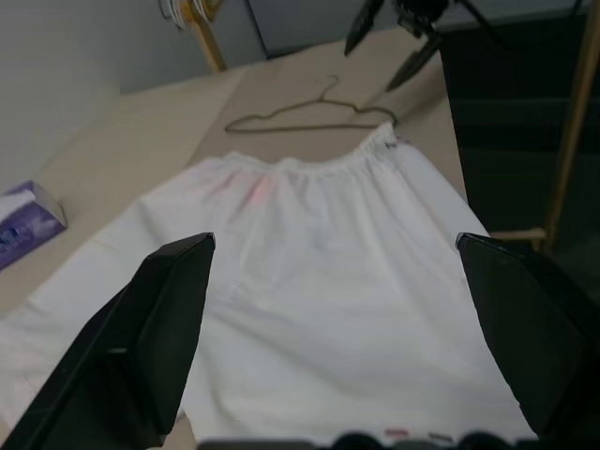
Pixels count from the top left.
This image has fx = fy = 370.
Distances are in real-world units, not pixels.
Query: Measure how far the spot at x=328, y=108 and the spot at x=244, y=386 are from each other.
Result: 41.9 centimetres
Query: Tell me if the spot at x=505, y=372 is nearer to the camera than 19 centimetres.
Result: yes
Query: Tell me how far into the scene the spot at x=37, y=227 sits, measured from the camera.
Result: 49.0 centimetres
